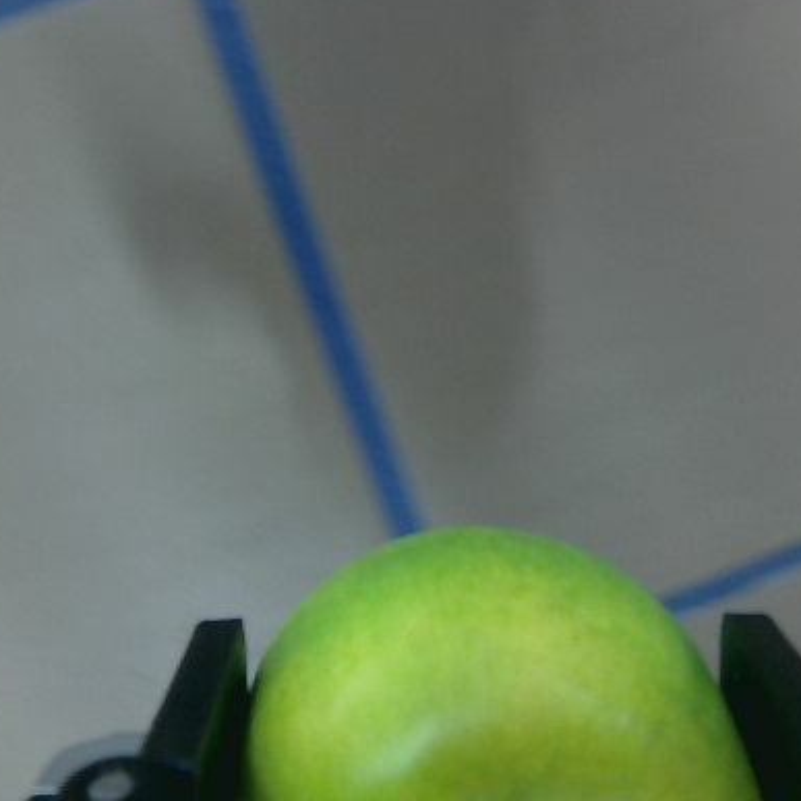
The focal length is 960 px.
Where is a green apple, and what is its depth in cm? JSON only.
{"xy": [470, 665], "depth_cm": 13.8}
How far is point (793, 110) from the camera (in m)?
0.279
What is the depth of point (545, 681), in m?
0.137
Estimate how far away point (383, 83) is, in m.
0.261
